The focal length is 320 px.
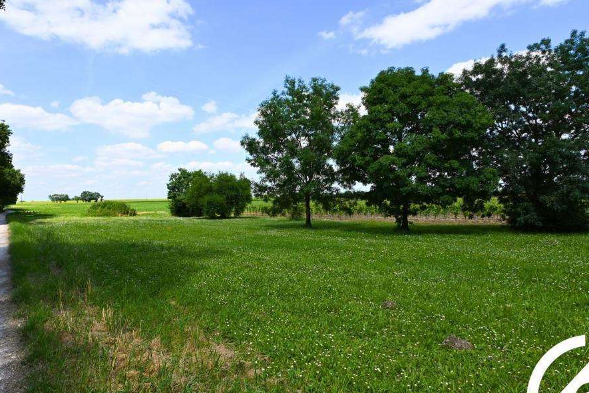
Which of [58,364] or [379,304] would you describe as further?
[379,304]

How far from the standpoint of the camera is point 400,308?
8.83 m

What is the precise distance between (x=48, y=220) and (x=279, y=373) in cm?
5628

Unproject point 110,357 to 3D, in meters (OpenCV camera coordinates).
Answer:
(-3.33, 2.90, 5.41)

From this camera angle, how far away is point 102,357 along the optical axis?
17.6 feet

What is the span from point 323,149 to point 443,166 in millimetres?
12568

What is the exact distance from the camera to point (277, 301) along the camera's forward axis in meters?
9.24

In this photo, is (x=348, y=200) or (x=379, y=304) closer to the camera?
(x=379, y=304)

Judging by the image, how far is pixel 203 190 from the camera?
224 ft

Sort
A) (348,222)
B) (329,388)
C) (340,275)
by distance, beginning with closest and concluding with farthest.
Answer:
(329,388) < (340,275) < (348,222)

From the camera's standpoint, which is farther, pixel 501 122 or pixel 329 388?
pixel 501 122

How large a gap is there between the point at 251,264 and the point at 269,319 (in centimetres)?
673

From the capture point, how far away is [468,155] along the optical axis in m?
30.9

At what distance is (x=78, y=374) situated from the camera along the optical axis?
15.7 feet

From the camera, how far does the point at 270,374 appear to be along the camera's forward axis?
17.6 feet

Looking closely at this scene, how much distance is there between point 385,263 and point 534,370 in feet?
31.2

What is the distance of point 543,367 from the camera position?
5.75 meters

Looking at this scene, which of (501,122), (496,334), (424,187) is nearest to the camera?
(496,334)

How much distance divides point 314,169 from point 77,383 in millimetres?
32328

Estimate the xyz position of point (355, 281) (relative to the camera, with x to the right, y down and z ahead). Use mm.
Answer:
(2074, 3021, 11530)

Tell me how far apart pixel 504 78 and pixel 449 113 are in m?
10.6

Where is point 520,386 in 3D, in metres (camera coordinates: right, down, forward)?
(3.50, 2.97, 5.30)

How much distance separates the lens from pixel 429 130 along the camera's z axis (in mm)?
29601
